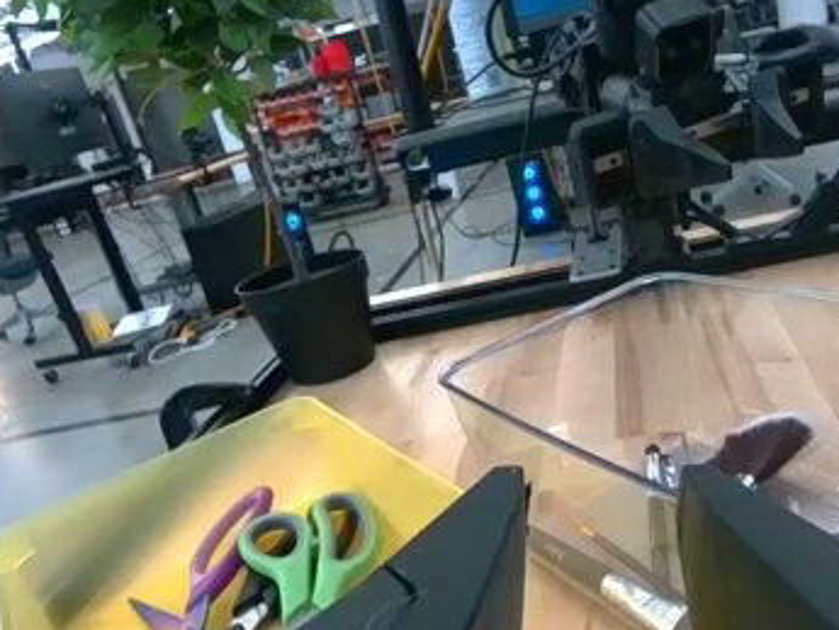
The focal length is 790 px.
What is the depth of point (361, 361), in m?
0.733
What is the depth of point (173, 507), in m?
0.473
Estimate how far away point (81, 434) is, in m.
3.565
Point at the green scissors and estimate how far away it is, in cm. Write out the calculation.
Position in the image: (317, 555)
Edge pixels: (264, 576), (375, 520)
Size in pixels = √((375 - 264)² + (576 - 520)²) = 124 px
Actual size ≈ 6.5 cm
Depth = focal length · actual size / size in pixels = 790 · 6.5 / 124 = 41.4 cm
